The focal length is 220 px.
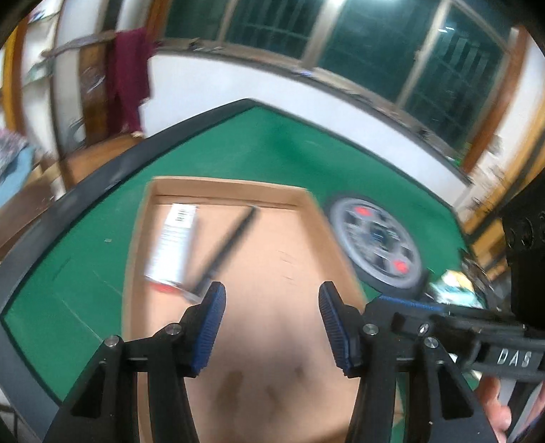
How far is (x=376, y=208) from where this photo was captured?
373 millimetres

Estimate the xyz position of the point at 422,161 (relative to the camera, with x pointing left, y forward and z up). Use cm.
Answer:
(-95.6, 110.9, 39.4)

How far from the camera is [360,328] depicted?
0.069m

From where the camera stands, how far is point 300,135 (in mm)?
501

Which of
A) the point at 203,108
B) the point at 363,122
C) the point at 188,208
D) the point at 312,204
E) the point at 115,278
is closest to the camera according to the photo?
the point at 115,278

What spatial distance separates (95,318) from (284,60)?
1.471 meters

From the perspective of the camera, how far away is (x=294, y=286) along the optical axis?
0.674 feet

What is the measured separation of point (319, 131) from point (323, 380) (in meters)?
0.593

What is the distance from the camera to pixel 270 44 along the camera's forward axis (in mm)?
1093

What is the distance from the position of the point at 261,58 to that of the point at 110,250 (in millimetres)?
1367

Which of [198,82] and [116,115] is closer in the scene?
[116,115]

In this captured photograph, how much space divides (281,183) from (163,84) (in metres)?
1.519

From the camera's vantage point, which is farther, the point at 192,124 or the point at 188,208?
the point at 192,124

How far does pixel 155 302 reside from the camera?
15.2 cm

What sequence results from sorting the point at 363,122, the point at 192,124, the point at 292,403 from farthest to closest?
the point at 363,122
the point at 192,124
the point at 292,403

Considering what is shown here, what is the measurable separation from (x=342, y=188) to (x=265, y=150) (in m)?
0.158

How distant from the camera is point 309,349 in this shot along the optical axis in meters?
0.163

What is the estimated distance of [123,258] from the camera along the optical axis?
16.7 cm

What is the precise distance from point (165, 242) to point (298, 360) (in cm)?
14.9

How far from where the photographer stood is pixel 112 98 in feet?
1.991

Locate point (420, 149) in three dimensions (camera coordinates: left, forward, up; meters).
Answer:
(-0.920, 1.072, 0.459)

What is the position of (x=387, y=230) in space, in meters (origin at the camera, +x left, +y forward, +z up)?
(-0.196, 0.335, -0.013)

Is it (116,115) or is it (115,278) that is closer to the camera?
(115,278)
